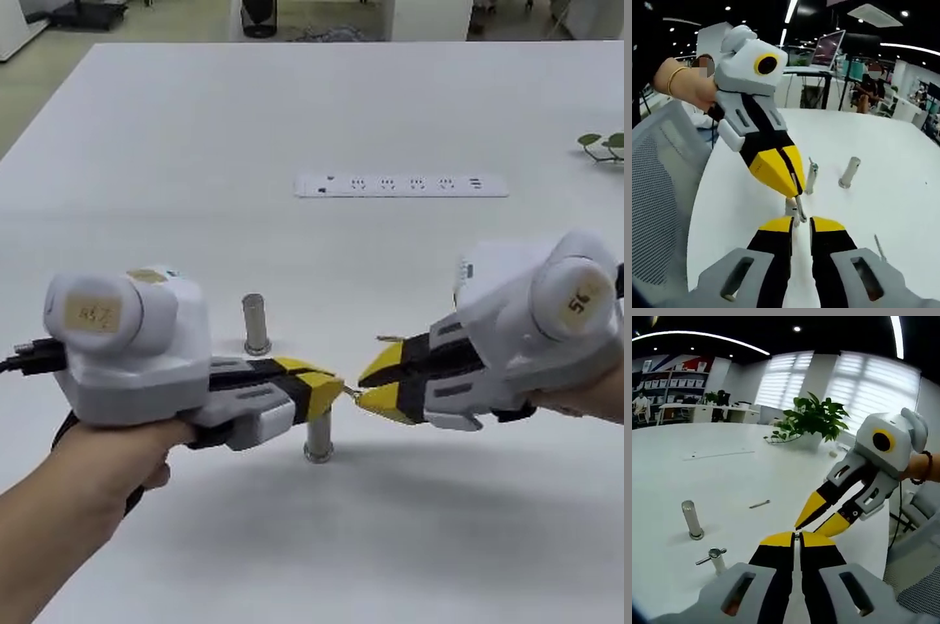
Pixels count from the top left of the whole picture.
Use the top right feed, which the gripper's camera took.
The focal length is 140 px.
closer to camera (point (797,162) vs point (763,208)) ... point (797,162)
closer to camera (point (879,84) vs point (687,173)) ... point (687,173)
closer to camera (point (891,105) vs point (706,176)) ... point (706,176)
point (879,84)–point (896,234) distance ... 96 inches
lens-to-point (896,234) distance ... 6 inches
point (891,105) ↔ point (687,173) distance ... 158 inches
